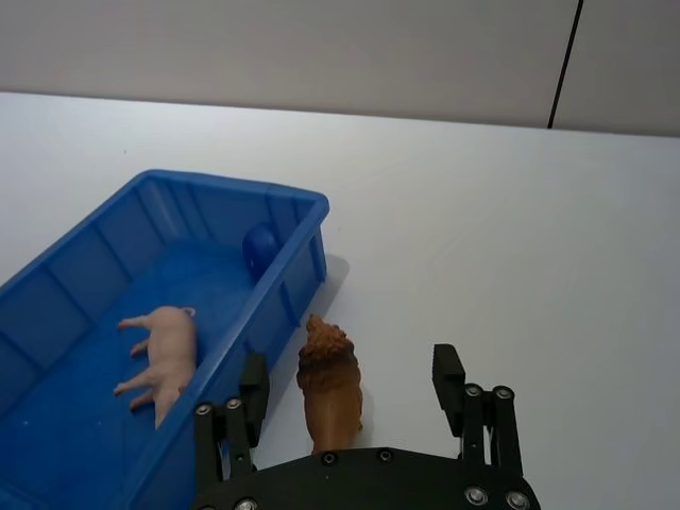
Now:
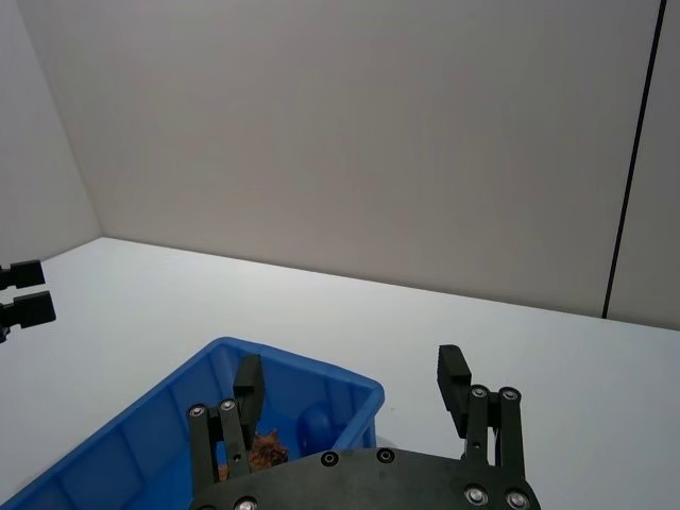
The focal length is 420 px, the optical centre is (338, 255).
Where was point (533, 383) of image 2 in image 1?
[478, 192]
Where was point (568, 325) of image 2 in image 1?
[514, 139]
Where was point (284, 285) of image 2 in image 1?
[216, 124]
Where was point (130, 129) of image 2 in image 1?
out of view
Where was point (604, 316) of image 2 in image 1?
[550, 125]
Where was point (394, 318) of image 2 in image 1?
[338, 146]
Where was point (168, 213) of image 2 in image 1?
[65, 51]
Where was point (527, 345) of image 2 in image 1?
[473, 160]
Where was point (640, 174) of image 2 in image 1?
out of view
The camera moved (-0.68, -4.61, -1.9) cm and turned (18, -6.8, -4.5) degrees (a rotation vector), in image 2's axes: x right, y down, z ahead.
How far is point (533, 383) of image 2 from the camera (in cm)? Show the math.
In image 1: (478, 192)
Lens distortion: small
Corrected for the turn = (478, 192) rotated by (-18, 6.8, 4.5) degrees = (537, 339)
Parallax in y = 339 − 383 = -44 px
Pixels from centre = 339 − 255 = 84 px
Depth = (focal length × move down − pixels from centre × move ahead) / parallax = (420 × (-4.61) − 84 × (-1.9)) / (-44) = (-1936.2 − (-159.6)) / (-44) = -1776.6 / (-44) = 40.4 cm
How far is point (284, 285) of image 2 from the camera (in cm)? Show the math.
In image 1: (216, 124)
Lens distortion: small
Corrected for the turn = (216, 124) rotated by (-18, 6.8, 4.5) degrees = (278, 255)
Parallax in y = 255 − 285 = -30 px
Pixels from centre = 255 − 255 = 0 px
Depth = (focal length × move down − pixels from centre × move ahead) / parallax = (420 × (-4.61) − 0 × (-1.9)) / (-30) = (-1936.2 − 0) / (-30) = -1936.2 / (-30) = 64.5 cm
